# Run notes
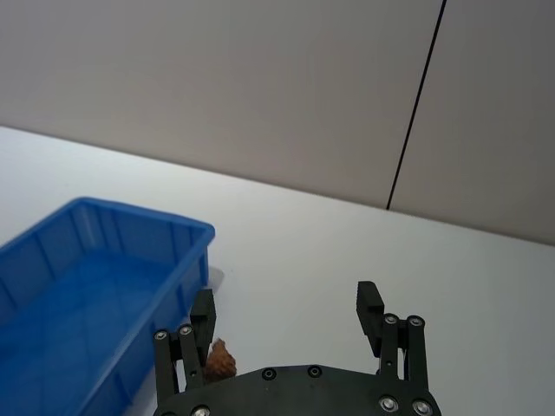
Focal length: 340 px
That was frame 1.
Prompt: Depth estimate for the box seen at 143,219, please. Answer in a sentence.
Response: The image puts the box seen at 143,219 at a depth of 38.0 cm.

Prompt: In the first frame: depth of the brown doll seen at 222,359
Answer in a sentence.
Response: The brown doll seen at 222,359 lies at roughly 23.5 cm from the camera.

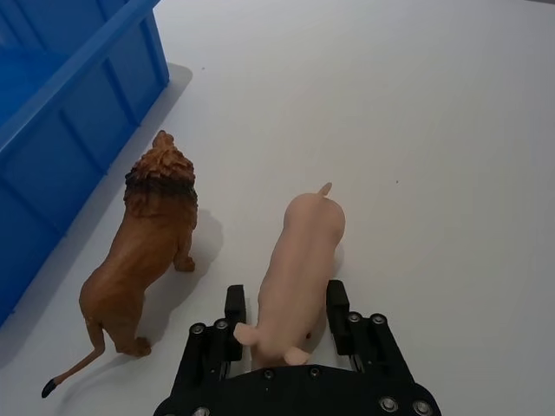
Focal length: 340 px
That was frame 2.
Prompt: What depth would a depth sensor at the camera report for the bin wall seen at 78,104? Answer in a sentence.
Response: The depth of the bin wall seen at 78,104 is 18.5 cm.

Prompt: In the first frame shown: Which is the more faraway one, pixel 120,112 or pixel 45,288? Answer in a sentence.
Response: Of pixel 120,112 and pixel 45,288, the one farther from the camera is pixel 120,112.

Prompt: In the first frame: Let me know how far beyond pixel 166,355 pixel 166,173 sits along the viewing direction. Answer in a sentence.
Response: Pixel 166,173 is more remote from the camera than pixel 166,355 by 46.4 cm.

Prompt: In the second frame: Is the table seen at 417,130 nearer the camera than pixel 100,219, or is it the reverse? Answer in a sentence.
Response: Of the two, the table seen at 417,130 and pixel 100,219, the one nearest the camera is pixel 100,219.

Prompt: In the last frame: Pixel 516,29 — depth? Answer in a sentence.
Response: In camera coordinates, pixel 516,29 has a depth of 32.6 cm.

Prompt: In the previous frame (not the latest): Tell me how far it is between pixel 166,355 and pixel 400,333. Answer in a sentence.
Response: The 3D distance between pixel 166,355 and pixel 400,333 comes to 9.9 cm.

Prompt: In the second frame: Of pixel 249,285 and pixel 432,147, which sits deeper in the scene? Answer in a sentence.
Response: Of the pair pixel 249,285 and pixel 432,147, the one farther out is pixel 432,147.

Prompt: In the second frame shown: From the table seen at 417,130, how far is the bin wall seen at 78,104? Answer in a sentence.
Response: Between the table seen at 417,130 and the bin wall seen at 78,104, the distance is 22.4 cm.

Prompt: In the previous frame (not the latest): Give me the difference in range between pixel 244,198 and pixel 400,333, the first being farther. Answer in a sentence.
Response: Pixel 244,198 is farther from the camera than pixel 400,333 by 40.3 cm.

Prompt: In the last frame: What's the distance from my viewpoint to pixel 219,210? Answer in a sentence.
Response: The range from the camera to pixel 219,210 is 21.3 cm.

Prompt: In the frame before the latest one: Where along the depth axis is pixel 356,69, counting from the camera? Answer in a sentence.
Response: Seen from the camera, pixel 356,69 lies at a depth of 45.8 cm.

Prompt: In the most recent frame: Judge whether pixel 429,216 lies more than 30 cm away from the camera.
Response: no

